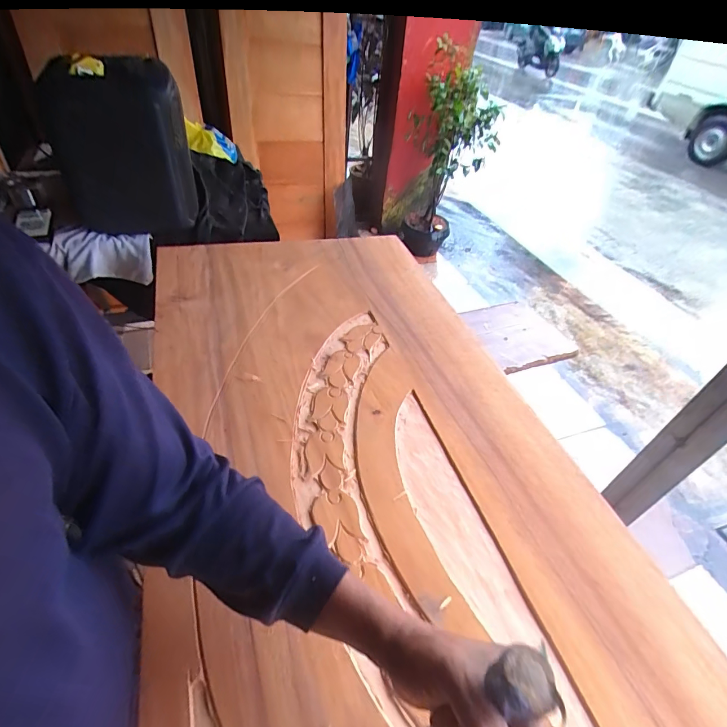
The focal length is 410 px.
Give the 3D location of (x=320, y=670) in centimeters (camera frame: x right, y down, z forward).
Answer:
(-4.2, 30.0, 40.4)

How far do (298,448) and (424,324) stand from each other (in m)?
0.390

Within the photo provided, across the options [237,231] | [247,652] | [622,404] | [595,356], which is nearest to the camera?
[247,652]

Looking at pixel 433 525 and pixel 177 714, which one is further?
pixel 433 525

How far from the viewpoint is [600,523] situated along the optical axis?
550mm

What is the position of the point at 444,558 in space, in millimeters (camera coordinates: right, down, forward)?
(99, 237, 503)

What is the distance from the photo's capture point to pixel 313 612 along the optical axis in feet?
1.139

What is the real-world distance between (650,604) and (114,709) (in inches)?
21.48

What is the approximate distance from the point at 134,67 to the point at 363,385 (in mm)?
783

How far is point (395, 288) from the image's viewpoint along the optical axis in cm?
90.8

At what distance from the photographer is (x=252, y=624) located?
0.425 meters

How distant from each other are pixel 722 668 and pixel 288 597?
1.535ft

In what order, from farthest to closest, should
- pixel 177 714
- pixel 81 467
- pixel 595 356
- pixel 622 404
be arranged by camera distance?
pixel 595 356 > pixel 622 404 > pixel 177 714 > pixel 81 467

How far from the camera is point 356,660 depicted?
419mm

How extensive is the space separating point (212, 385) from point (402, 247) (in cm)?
61.7

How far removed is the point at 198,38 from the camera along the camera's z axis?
159.8 centimetres

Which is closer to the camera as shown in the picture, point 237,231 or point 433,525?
point 433,525

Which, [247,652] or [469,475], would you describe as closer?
[247,652]

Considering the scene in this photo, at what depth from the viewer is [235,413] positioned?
0.620 meters

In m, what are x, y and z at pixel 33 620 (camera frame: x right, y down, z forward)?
(-0.174, 0.135, 0.217)

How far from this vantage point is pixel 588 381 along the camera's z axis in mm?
2196

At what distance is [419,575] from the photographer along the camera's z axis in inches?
19.00

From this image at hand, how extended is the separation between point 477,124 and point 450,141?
18.0 centimetres
